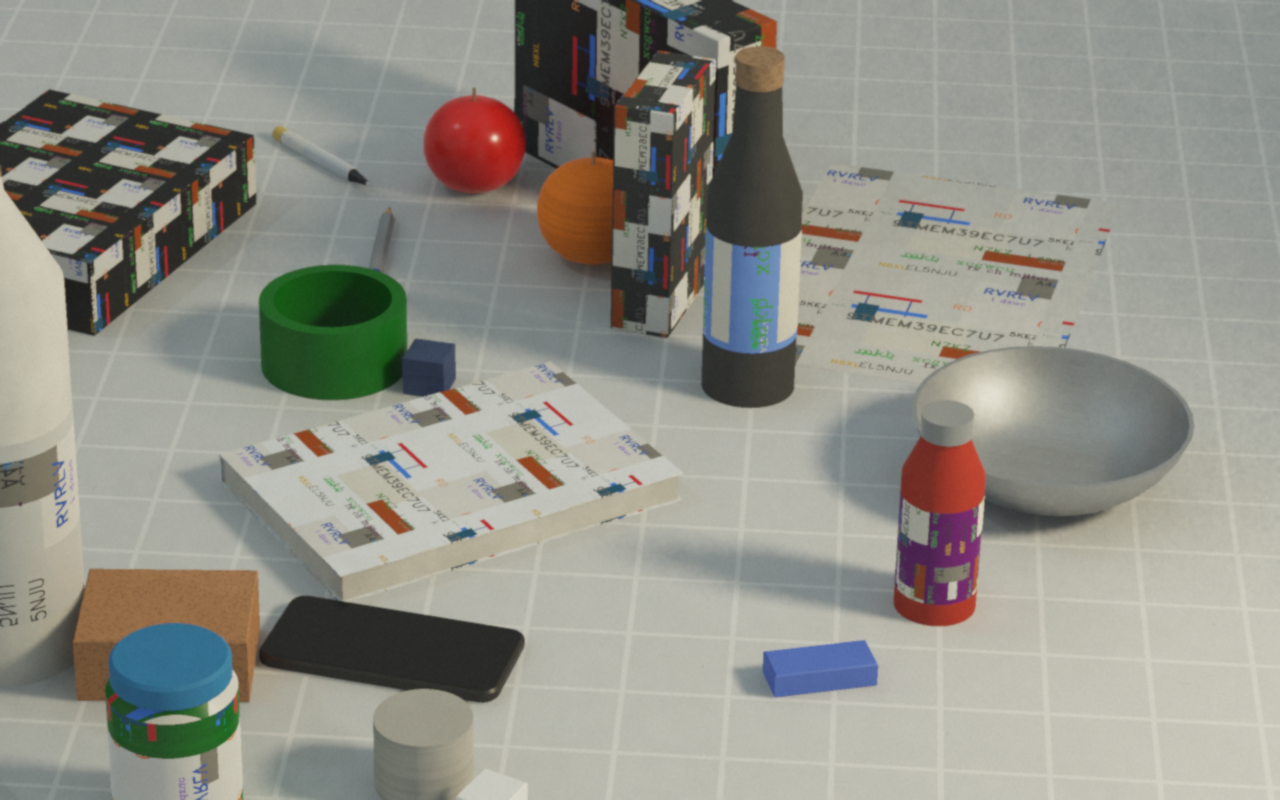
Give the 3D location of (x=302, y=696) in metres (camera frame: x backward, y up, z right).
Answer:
(-2.046, -0.165, -0.188)

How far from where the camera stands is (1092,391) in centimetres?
230.6

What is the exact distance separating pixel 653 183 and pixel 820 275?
0.18 metres

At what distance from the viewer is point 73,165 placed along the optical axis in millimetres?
2494

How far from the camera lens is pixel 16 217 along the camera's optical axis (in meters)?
1.95

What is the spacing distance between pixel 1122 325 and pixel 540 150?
1.495 feet

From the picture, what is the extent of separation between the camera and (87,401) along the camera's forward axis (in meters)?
2.33

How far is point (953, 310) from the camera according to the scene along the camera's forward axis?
96.56 inches

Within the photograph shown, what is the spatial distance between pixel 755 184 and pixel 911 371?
194 millimetres

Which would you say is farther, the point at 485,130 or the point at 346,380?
the point at 485,130

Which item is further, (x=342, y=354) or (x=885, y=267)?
(x=885, y=267)

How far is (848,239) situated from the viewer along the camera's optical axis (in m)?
2.54

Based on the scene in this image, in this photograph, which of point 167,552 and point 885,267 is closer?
point 167,552

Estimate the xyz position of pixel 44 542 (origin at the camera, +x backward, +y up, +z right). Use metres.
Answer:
(-2.015, -0.078, -0.327)

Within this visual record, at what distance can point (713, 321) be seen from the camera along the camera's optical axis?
2.32 metres

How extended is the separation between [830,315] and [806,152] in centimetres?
24.7

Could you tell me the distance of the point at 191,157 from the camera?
8.228 ft
